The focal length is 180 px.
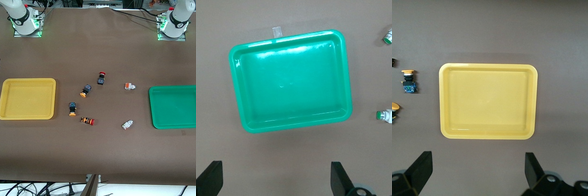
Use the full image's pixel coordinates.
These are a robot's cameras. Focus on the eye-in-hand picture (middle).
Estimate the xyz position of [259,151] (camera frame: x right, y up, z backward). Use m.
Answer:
(-0.118, -0.183, -0.626)

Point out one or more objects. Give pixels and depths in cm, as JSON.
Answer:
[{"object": "green tray", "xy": [236, 60], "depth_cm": 54.5}, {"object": "whitish-grey buttons", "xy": [390, 116], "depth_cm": 56.2}]

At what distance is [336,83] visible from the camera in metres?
0.57

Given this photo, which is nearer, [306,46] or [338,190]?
[338,190]

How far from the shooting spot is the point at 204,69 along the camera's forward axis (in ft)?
1.87

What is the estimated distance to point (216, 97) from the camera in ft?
1.93

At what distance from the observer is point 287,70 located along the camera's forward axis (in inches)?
22.35

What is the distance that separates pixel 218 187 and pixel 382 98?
56.1cm

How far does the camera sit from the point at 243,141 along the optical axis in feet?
2.03

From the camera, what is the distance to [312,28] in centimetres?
54.5

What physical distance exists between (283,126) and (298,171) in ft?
0.61

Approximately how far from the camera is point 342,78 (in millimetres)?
554

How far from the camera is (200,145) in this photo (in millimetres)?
623

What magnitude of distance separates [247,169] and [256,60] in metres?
0.38

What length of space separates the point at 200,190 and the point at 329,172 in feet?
1.93

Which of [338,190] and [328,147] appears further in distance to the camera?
[328,147]

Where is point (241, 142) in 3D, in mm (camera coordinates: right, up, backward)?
(-177, -149, -619)

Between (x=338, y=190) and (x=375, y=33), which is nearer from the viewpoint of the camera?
(x=338, y=190)
